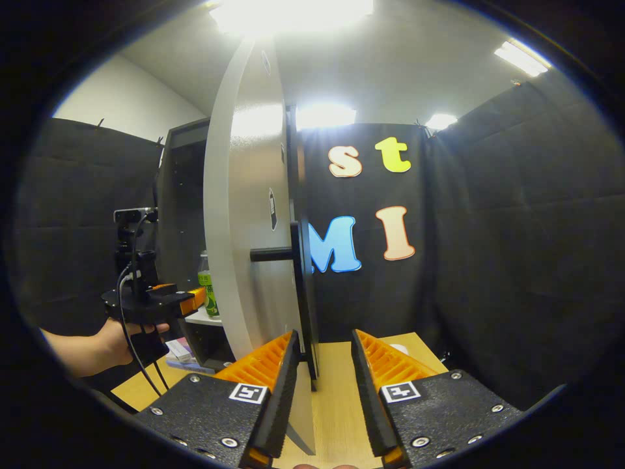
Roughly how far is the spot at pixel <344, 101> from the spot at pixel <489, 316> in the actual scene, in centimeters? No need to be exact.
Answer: 265 centimeters
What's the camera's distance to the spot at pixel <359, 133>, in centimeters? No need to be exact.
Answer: 108 centimeters
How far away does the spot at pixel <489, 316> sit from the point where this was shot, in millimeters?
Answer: 588 millimeters
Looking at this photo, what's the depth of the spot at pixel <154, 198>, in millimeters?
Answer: 960 millimeters
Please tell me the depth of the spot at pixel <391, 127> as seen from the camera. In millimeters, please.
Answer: 1078 millimeters
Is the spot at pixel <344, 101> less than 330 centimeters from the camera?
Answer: Yes
